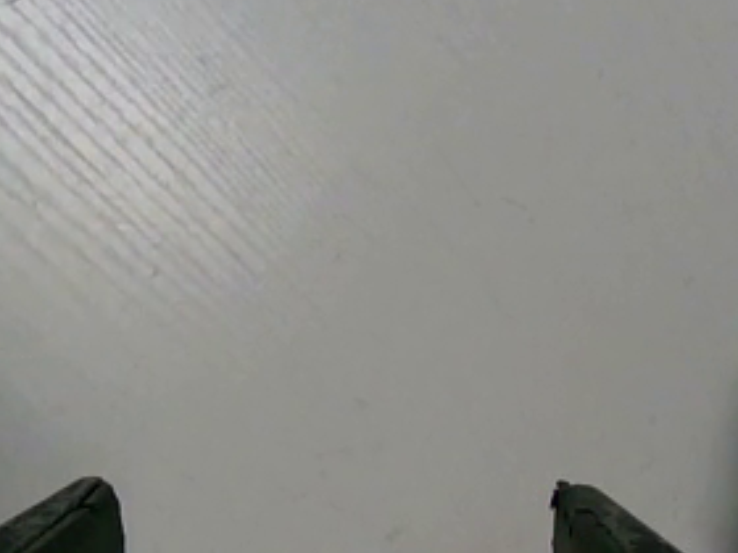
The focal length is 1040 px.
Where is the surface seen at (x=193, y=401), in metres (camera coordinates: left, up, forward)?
(0.050, -0.036, 0.292)

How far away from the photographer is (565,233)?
1.171 ft

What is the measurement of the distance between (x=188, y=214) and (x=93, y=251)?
0.092ft

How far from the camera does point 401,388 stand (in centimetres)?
33.1

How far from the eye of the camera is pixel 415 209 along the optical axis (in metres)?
0.323

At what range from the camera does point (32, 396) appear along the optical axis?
267mm

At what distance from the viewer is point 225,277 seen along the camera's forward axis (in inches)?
11.49

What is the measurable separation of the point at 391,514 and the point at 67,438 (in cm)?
11.3

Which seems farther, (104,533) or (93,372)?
(93,372)

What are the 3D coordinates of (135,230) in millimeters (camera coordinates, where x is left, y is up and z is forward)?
(62, 12, 276)

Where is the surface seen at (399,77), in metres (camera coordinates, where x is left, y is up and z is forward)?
(-0.009, 0.058, 0.312)

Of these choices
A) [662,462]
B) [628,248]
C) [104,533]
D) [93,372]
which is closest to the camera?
[104,533]

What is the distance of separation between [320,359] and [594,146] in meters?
0.123

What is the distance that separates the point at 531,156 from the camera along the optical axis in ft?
1.128

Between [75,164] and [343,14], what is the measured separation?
0.288 feet

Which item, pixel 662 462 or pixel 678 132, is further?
pixel 662 462

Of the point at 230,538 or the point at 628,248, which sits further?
the point at 628,248

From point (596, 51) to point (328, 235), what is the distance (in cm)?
11.6

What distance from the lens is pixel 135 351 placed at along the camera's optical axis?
0.921 ft

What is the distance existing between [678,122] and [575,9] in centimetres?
6.4

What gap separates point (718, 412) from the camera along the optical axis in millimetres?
417

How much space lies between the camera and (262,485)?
1.012 ft

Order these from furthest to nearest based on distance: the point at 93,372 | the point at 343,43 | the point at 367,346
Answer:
the point at 367,346, the point at 343,43, the point at 93,372
